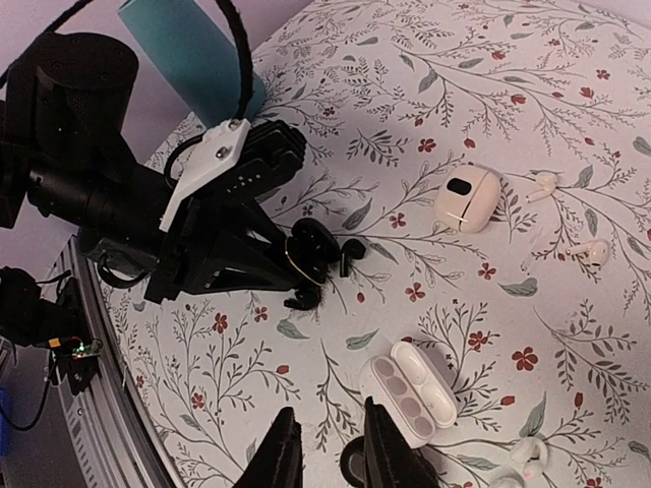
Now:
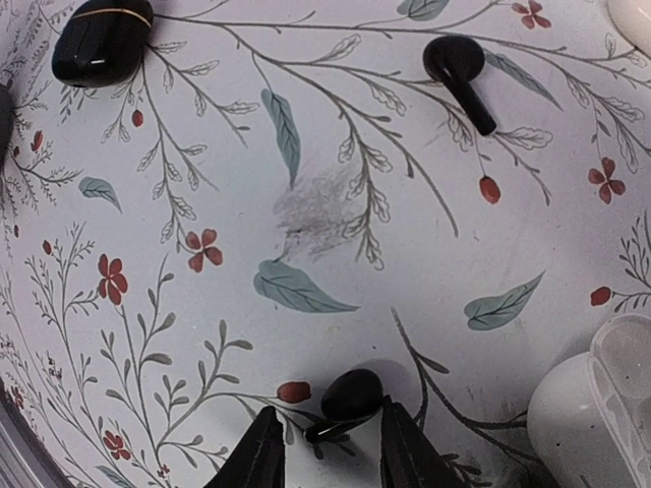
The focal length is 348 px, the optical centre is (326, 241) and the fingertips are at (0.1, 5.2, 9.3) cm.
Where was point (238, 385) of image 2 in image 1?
[263, 366]
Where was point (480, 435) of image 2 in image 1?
[350, 396]
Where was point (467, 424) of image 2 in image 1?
[344, 389]
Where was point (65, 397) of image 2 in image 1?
[176, 377]
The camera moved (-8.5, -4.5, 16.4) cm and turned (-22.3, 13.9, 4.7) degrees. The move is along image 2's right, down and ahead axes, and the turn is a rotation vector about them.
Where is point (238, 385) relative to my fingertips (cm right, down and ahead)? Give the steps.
Same point in image 1: (263, 366)
Lens distortion: large, but it has little effect on this depth
With the camera's turn undone = (263, 366) rotated by (22.3, -13.9, -4.7) degrees = (182, 237)
Disparity in y = 237 − 385 = -148 px
Pixels from centre = 237 − 241 = -4 px
Depth = (focal length × move down − pixels from centre × move ahead) / disparity = (348 × (-4.5) − (-4) × 16.4) / (-148) = (-1566 − (-65.6)) / (-148) = -1500.4 / (-148) = 10.1 cm
Right of the camera ≈ -2.8 cm
Down from the camera ≈ 4.5 cm
Offset = (right, down, depth) − fingertips = (-2.8, 4.5, 10.1) − (0.1, 5.2, 9.3) = (-2.9, -0.7, 0.8) cm
Between the fingers? maybe
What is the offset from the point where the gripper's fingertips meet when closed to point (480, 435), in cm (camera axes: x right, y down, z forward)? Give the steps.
Same point in image 1: (350, 396)
Lens distortion: too large to triangulate
Estimated depth ≈ 8.8 cm
Right of the camera ≈ 4.7 cm
Down from the camera ≈ 6.0 cm
Offset = (right, down, depth) − fingertips = (4.7, 6.0, 8.8) − (0.1, 5.2, 9.3) = (4.6, 0.8, -0.5) cm
Between the fingers? maybe
